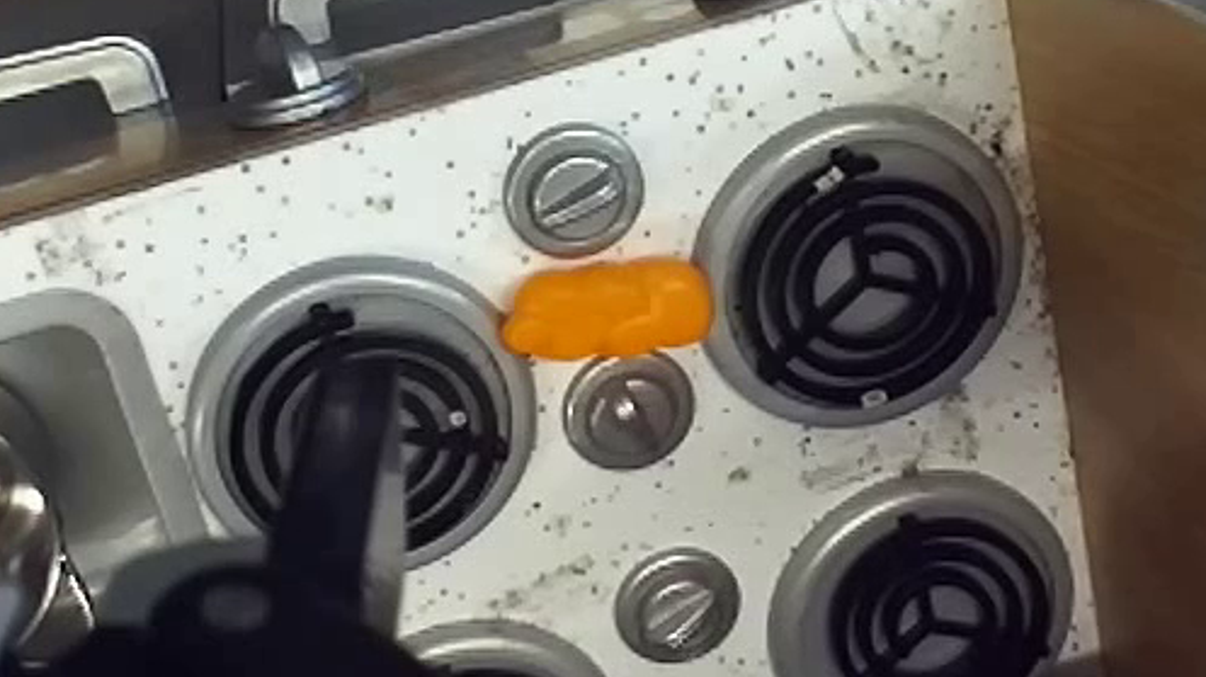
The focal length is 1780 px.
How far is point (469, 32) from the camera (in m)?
0.728
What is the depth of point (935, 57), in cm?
67.6
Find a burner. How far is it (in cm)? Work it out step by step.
Location: (855, 234)
Edge pixels: (842, 113), (881, 422)
Span in the image = sqrt((881 - 842)^2 + (422 - 113)^2) = 311 px
Real span ≈ 12.0 cm
Distance from the camera = focal length * real span / span in the image = 1780 * 12.0 / 311 = 68.7 cm
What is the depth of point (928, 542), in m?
0.699
